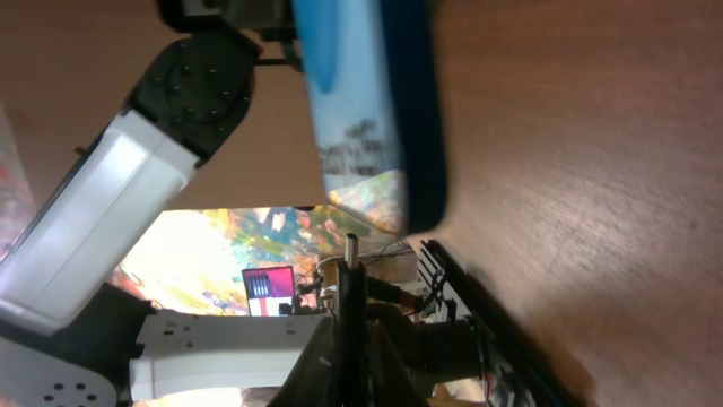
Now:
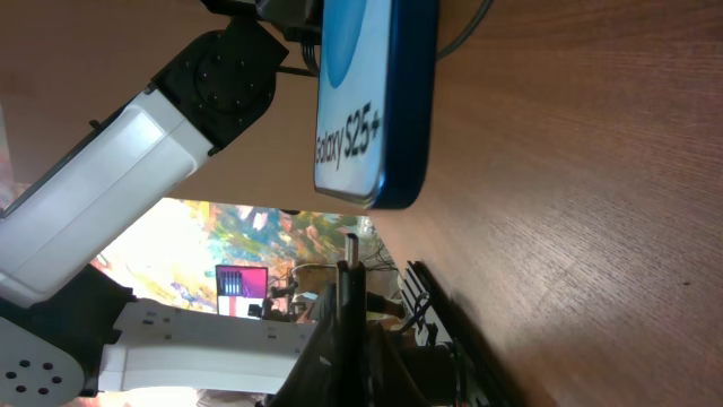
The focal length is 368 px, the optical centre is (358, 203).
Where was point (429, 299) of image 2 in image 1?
[445, 275]
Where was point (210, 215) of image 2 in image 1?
[230, 222]
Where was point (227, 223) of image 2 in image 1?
[247, 227]
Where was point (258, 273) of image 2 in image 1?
[283, 272]
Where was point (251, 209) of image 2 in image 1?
[268, 211]
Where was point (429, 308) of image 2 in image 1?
[446, 283]
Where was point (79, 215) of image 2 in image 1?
[89, 234]
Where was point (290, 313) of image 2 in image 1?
[320, 307]
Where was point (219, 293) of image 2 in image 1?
[249, 296]
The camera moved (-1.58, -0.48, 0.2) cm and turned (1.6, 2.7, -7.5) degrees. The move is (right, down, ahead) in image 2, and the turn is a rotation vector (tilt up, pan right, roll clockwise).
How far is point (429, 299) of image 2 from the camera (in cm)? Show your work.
Match in image 1: (445, 275)
Lens distortion: small
With the camera's turn undone = (445, 275) rotated by (-1.6, -2.7, 7.5) degrees = (417, 295)
Shift in x = 417 - 429 = -12 px
Pixels from centre = 417 - 358 = 59 px
Depth = (focal length × move right - pixels from centre × move ahead) / shift = (368 × (-1.58) - 59 × 0.2) / (-12) = (-581.44 - 11.8) / (-12) = -593.24 / (-12) = 49.4 cm
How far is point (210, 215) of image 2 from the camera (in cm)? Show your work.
Match in image 1: (230, 222)
Lens distortion: small
With the camera's turn undone = (230, 222) rotated by (-1.6, -2.7, 7.5) degrees = (208, 214)
Shift in x = 208 - 210 = -2 px, too small to triangulate
Depth ≈ 238.5 cm
